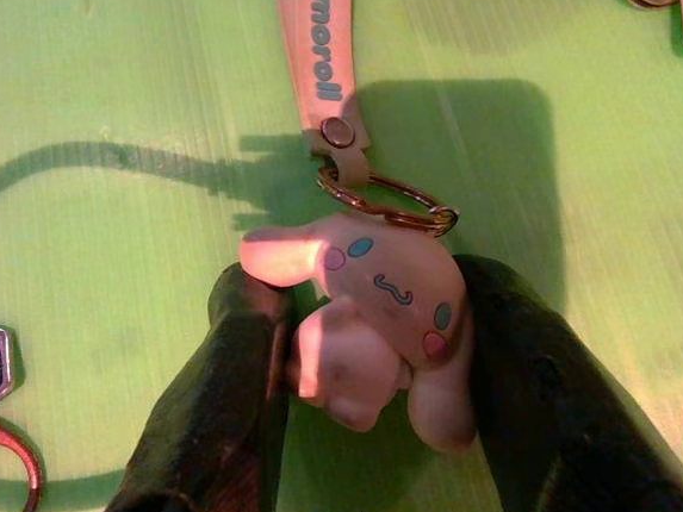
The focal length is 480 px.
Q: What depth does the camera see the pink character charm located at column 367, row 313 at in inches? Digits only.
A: 3.2
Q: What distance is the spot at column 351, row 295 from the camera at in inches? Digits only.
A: 3.3
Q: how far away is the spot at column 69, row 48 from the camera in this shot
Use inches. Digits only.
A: 4.7
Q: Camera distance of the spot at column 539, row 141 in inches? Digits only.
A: 4.4
